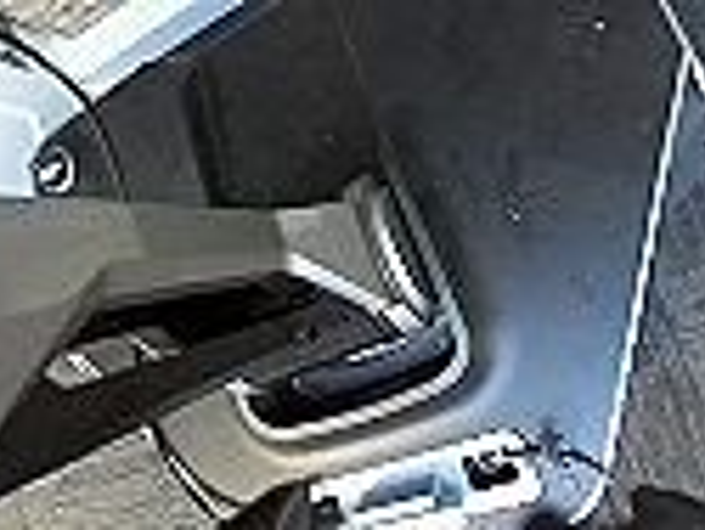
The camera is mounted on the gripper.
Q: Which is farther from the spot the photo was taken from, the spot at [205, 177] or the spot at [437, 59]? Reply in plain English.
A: As for the spot at [205, 177] and the spot at [437, 59], the farther away is the spot at [205, 177].
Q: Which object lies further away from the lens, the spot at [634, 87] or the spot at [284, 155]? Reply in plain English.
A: Of the spot at [634, 87] and the spot at [284, 155], the more remote from the camera is the spot at [284, 155].
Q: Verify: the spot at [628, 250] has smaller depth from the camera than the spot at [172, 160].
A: yes
